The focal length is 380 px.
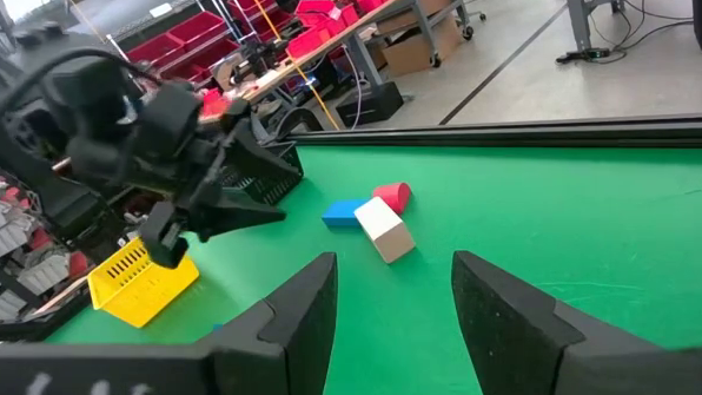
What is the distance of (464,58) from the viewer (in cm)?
332.8

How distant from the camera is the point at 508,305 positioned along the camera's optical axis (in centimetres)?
7.3

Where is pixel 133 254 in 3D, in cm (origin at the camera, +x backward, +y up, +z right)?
(-55.2, -8.2, -31.5)

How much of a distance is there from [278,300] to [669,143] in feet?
1.060

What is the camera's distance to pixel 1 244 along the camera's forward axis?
2.149 meters

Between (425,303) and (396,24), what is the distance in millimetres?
3610

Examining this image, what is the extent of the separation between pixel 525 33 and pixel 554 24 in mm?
207

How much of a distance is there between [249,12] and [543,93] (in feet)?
9.908

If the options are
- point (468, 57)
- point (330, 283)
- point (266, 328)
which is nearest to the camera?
point (266, 328)

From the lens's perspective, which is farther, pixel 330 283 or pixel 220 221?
pixel 220 221

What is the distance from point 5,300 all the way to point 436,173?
2.823 metres

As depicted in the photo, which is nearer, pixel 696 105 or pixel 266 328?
pixel 266 328

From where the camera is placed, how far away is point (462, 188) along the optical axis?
0.372 m

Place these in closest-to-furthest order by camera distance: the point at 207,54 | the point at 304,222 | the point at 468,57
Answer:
1. the point at 304,222
2. the point at 468,57
3. the point at 207,54

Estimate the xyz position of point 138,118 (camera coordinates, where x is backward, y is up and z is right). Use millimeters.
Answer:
(-320, 66, -178)

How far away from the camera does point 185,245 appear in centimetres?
33.3

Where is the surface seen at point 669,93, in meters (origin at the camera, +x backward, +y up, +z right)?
(-1.584, 0.439, 1.349)

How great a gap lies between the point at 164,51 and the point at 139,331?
3828 mm

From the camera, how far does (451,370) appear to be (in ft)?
0.733

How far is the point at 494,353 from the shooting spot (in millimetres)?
79

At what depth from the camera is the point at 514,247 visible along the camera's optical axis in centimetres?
27.6

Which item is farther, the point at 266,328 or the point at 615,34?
the point at 615,34

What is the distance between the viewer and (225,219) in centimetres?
34.8
